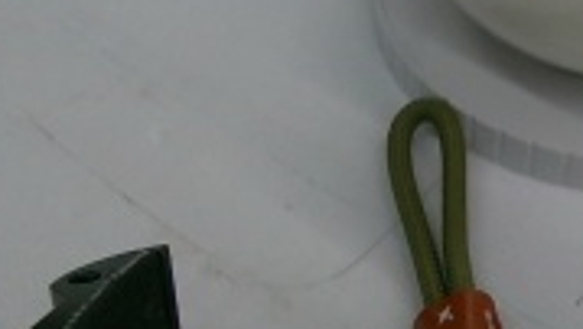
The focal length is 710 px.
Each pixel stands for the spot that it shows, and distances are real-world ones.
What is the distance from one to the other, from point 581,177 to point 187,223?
0.115 meters

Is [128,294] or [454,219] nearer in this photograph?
[128,294]

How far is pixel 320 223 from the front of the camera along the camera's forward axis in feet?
0.676

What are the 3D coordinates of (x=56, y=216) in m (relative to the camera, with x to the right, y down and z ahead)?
(-0.067, 0.016, 0.226)

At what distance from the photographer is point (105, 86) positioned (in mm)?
257

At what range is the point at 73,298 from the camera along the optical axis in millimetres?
79

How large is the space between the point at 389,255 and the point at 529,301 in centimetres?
4.1

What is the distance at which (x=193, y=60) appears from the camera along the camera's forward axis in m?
0.257

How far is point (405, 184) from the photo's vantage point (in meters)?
0.200

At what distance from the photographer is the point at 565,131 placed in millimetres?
192

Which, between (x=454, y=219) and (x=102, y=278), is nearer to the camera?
(x=102, y=278)

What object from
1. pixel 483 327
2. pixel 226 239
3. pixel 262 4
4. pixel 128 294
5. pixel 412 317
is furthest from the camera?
pixel 262 4

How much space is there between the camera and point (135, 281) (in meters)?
0.085

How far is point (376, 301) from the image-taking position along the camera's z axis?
0.187 m

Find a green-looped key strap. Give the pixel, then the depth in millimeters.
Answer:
(444, 285), 180 millimeters

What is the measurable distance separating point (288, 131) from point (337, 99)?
1.9 cm

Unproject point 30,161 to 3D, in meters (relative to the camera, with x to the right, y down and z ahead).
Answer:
(-0.079, 0.000, 0.242)
